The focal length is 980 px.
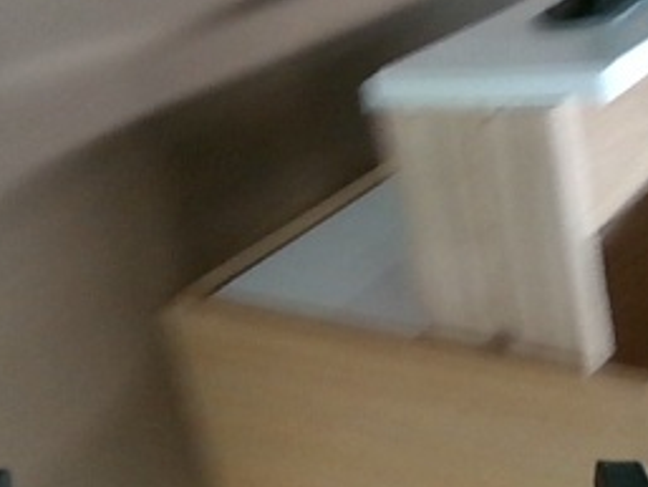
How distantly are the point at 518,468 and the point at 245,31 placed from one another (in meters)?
0.212

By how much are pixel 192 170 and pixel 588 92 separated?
188 millimetres

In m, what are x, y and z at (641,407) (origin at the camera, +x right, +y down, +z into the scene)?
(0.086, 0.044, 0.267)

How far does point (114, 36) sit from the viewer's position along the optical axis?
362 millimetres

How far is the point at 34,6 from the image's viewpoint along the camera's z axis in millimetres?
334

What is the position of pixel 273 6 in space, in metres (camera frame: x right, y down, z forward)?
(-0.022, -0.104, 0.423)

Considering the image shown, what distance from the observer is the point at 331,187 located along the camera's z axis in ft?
1.538

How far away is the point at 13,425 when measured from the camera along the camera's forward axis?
0.352 metres

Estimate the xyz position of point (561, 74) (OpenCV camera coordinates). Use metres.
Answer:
(0.066, -0.047, 0.264)

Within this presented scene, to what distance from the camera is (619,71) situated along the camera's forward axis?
26.6 centimetres

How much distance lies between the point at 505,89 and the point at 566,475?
0.377ft

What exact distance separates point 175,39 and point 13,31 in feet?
0.236

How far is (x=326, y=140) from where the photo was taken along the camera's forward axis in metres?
0.461

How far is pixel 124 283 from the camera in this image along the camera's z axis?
38.1 centimetres

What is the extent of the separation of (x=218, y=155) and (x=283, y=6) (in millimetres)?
76

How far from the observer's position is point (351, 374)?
340 millimetres

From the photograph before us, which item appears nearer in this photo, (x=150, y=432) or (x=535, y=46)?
(x=535, y=46)

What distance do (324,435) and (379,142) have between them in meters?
0.178

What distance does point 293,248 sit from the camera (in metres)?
0.437
